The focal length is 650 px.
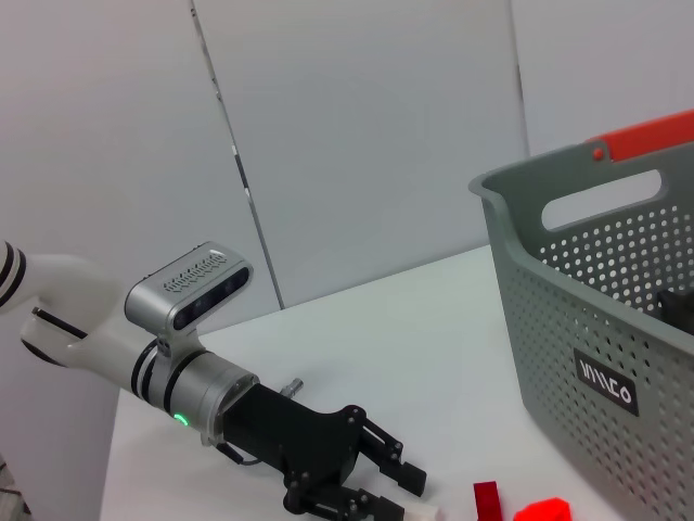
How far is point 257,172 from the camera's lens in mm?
852

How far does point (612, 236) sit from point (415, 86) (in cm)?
38.9

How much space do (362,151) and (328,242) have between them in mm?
132

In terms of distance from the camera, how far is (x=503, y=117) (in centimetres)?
89.6

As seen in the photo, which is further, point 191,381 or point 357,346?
point 357,346

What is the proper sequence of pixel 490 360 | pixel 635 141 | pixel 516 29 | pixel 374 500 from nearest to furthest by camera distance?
pixel 374 500 < pixel 635 141 < pixel 490 360 < pixel 516 29

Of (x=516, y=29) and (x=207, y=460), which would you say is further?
(x=516, y=29)

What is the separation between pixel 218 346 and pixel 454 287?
0.312 m

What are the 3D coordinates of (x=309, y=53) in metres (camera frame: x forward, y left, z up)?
(0.817, 0.055, 0.259)

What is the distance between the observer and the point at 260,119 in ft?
2.727

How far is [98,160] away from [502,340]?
0.525 meters

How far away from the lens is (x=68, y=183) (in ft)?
2.656

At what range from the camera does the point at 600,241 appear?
1.829 feet

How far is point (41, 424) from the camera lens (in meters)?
0.889

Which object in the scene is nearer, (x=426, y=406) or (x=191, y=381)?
(x=191, y=381)

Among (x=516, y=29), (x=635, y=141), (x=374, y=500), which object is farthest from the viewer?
(x=516, y=29)

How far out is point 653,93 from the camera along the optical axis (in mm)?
919

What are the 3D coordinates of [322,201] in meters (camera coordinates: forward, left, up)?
(0.881, 0.042, 0.083)

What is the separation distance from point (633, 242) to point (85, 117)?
0.623 m

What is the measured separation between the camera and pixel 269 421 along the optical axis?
492 mm

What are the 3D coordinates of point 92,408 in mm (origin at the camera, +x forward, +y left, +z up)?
(896, 353, -197)

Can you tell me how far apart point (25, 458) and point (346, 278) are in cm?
49.9

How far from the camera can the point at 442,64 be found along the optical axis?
85.6cm
